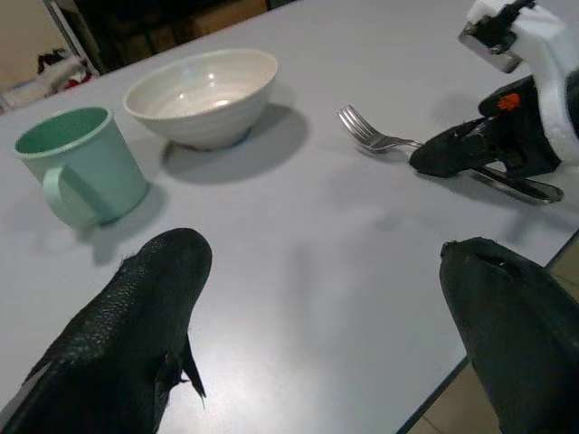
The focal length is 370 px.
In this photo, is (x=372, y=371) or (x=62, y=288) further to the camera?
(x=62, y=288)

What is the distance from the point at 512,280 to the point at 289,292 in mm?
175

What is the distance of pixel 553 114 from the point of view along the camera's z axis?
0.190 metres

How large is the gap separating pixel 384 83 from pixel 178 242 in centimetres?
39.1

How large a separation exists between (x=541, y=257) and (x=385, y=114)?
20.5 cm

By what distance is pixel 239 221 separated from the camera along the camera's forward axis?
29.5cm

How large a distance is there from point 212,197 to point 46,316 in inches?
5.86

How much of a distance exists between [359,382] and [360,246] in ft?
0.304

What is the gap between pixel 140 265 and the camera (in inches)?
2.92

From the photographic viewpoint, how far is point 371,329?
210 millimetres

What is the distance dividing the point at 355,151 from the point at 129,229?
8.15 inches

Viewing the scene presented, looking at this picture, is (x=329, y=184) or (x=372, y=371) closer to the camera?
(x=372, y=371)

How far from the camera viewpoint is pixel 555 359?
60mm

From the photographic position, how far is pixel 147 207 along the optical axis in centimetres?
32.8

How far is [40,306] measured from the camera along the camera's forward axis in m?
0.263

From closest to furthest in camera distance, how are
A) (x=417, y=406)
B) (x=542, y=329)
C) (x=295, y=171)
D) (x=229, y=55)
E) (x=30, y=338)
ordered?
(x=542, y=329), (x=417, y=406), (x=30, y=338), (x=295, y=171), (x=229, y=55)

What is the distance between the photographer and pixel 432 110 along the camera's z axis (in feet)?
1.171

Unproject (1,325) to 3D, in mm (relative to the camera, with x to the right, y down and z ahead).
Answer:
(-205, 74, 257)

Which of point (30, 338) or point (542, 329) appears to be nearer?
point (542, 329)

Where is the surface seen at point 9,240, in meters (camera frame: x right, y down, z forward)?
(-0.253, 0.018, 0.326)

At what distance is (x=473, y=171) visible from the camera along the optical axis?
11.21 inches

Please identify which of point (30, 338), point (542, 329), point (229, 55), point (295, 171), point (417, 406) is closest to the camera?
point (542, 329)

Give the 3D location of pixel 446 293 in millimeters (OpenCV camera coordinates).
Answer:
(41, 20, 99)
